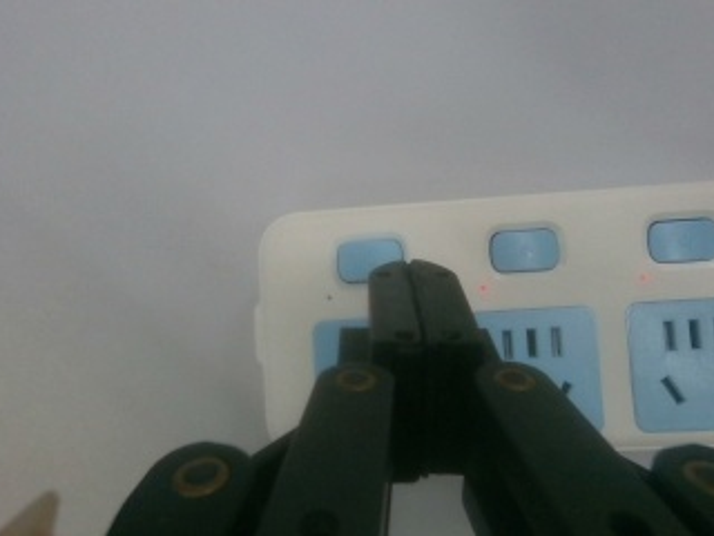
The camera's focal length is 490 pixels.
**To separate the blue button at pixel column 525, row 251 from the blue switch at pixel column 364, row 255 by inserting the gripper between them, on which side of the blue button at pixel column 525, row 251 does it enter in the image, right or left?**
Left

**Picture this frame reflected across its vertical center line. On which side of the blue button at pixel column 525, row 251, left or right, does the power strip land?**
Left

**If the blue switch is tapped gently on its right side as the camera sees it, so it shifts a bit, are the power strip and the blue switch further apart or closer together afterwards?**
Further apart

